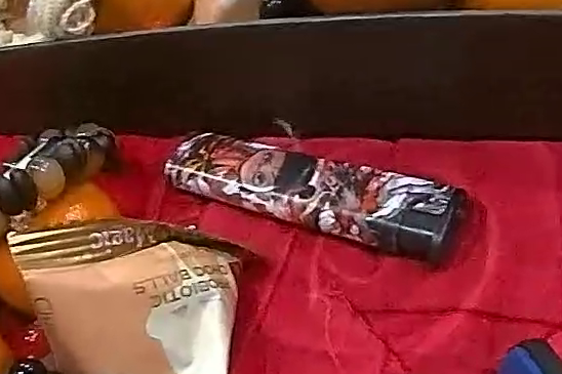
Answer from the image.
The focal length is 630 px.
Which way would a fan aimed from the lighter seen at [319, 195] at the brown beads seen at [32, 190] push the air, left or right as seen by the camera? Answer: left
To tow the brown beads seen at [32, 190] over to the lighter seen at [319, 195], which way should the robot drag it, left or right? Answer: right
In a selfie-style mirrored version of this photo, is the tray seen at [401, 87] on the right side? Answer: no
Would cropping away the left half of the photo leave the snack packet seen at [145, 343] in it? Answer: no
